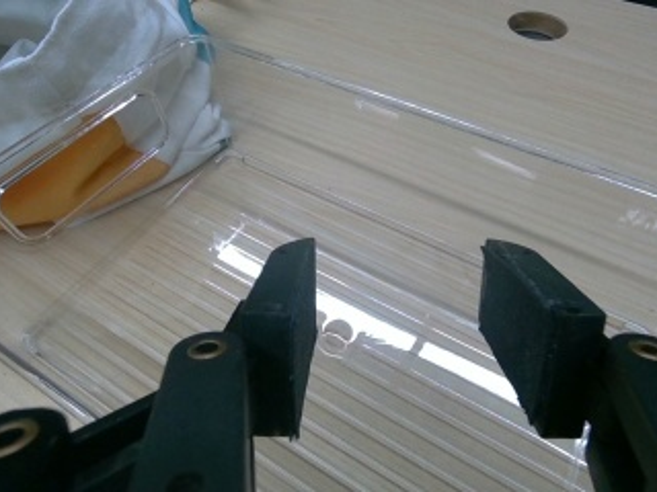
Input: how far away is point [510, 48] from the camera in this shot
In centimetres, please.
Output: 34.6
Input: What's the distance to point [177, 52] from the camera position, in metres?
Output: 0.236
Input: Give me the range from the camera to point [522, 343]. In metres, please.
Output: 0.079
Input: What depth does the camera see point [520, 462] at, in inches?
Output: 6.7
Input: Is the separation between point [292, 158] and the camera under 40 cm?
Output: yes
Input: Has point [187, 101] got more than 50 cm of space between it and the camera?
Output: no
